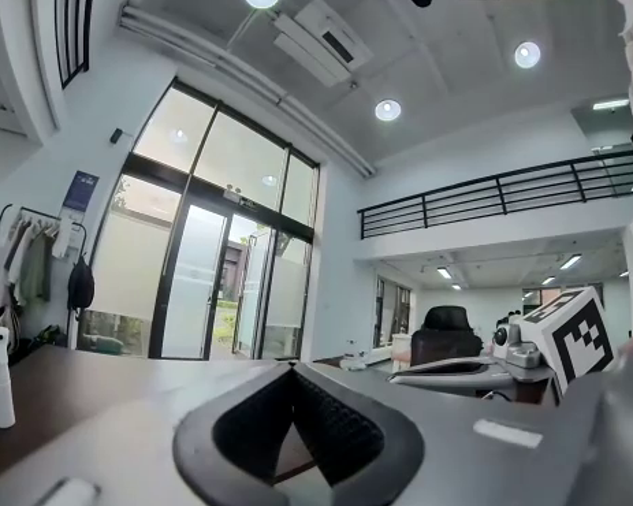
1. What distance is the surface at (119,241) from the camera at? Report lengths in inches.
about 73.6 in
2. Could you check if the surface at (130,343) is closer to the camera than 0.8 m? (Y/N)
N
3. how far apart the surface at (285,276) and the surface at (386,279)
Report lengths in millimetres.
about 3705 mm
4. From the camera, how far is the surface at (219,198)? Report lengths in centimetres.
about 287.3 cm
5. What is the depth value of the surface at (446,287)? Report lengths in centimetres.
about 627.0 cm
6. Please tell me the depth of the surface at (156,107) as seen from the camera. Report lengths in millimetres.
about 2208 mm
